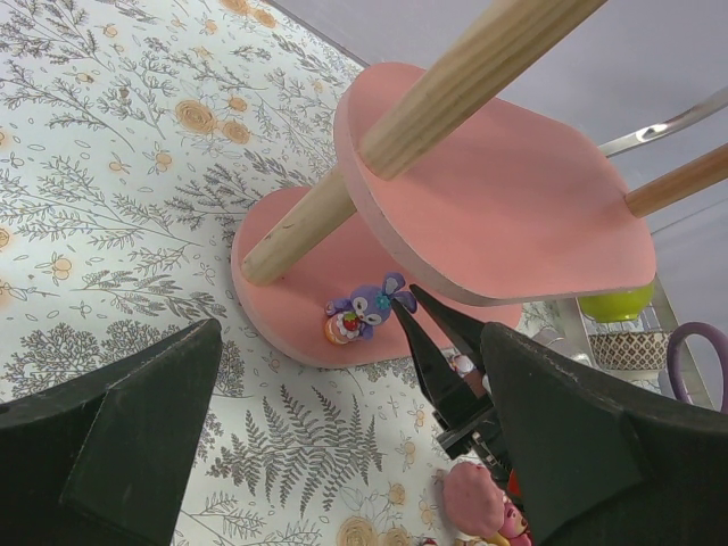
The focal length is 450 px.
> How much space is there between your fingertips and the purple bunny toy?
~22.2 cm
